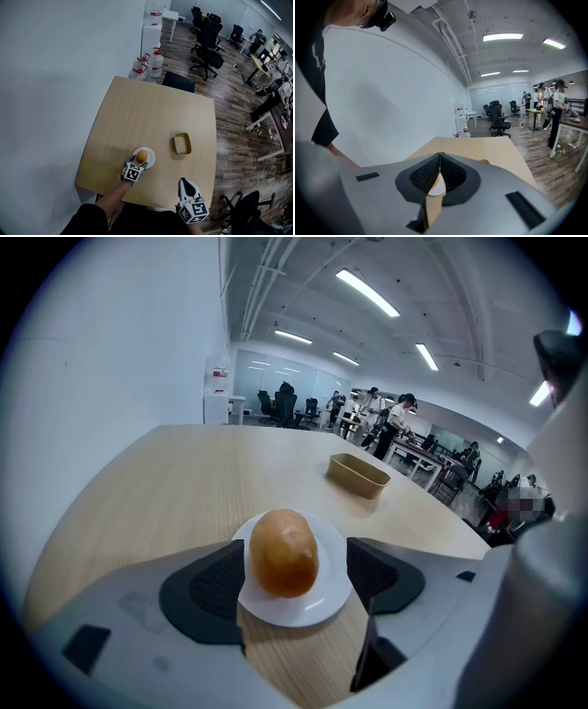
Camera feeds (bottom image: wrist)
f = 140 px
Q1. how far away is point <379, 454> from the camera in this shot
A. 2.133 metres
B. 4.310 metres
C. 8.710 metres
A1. A

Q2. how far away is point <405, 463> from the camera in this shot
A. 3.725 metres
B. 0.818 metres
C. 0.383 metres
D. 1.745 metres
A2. A

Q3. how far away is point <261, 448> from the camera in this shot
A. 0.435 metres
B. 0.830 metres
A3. A

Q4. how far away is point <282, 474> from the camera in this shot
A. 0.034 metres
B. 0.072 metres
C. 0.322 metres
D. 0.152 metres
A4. C

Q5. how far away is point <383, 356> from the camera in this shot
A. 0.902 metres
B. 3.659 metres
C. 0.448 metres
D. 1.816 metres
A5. B

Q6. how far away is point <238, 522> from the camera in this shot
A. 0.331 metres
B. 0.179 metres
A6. B

